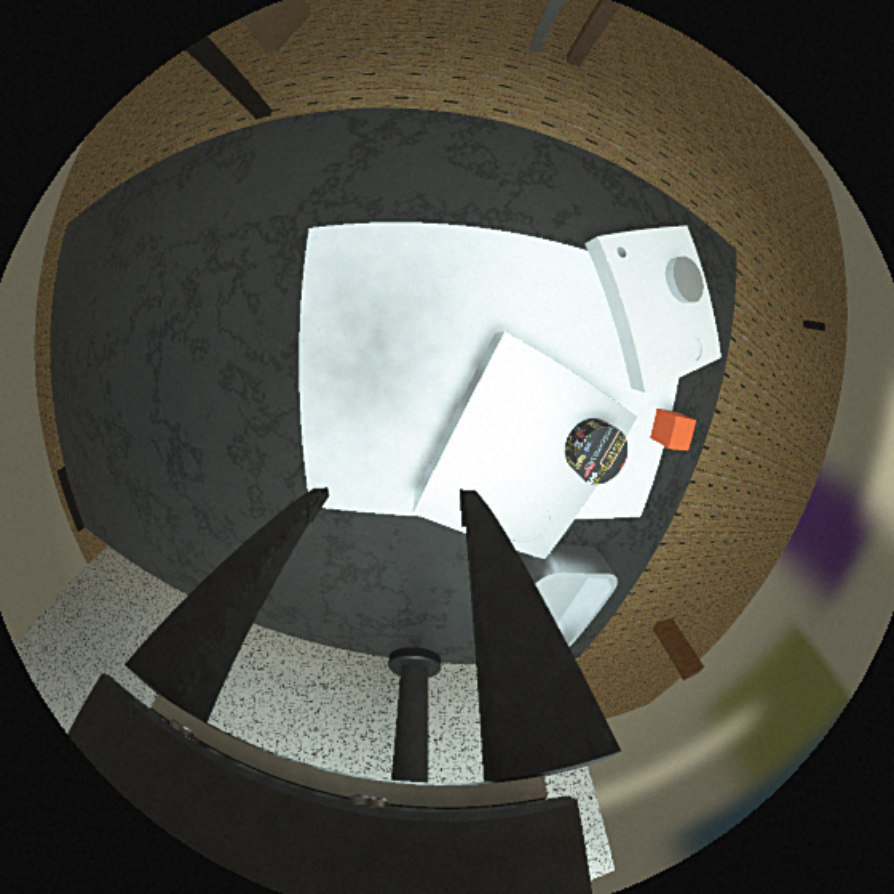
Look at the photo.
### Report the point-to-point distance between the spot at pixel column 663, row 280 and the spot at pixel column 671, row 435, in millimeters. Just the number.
161

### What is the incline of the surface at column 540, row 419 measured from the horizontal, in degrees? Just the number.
0

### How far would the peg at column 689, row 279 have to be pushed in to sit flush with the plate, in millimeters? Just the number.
13

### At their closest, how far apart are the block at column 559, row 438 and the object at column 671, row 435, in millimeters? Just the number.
59

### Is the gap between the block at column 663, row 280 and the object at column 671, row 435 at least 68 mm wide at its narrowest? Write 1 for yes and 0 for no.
0

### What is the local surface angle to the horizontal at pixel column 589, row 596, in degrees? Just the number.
89

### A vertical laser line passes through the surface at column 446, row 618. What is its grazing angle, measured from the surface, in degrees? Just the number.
90

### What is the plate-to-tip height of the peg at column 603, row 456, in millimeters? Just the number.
25

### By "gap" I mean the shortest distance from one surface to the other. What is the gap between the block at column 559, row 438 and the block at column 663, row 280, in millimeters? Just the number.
27

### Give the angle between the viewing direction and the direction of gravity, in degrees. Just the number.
20

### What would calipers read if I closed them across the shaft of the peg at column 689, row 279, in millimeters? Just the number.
49

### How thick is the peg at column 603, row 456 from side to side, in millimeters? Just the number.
53

